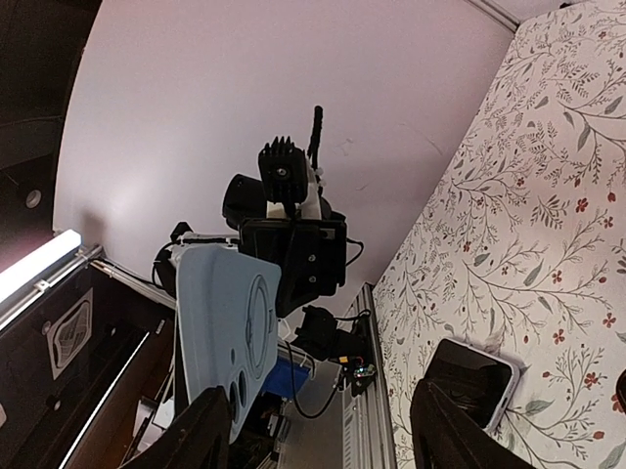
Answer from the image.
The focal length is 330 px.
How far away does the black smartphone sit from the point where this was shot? The camera is 28.7cm from the black smartphone.
